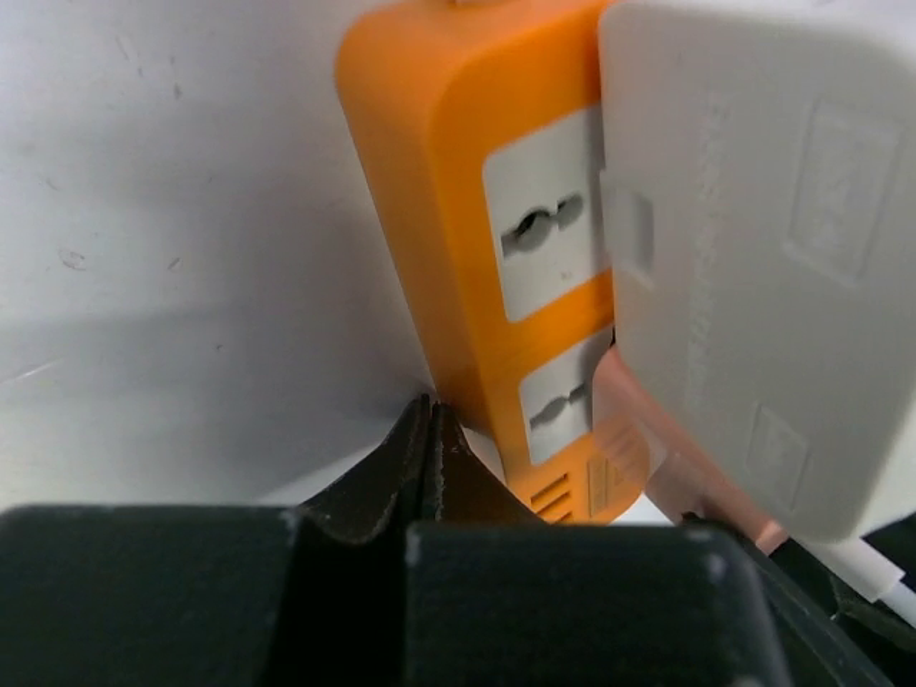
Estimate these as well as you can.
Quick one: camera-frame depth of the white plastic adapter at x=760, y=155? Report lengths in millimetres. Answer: 64 mm
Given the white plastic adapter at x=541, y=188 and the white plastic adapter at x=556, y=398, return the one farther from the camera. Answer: the white plastic adapter at x=556, y=398
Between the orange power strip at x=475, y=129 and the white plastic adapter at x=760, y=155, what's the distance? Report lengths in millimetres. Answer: 37 mm
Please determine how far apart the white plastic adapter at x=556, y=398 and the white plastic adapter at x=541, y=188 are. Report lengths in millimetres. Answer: 57 mm
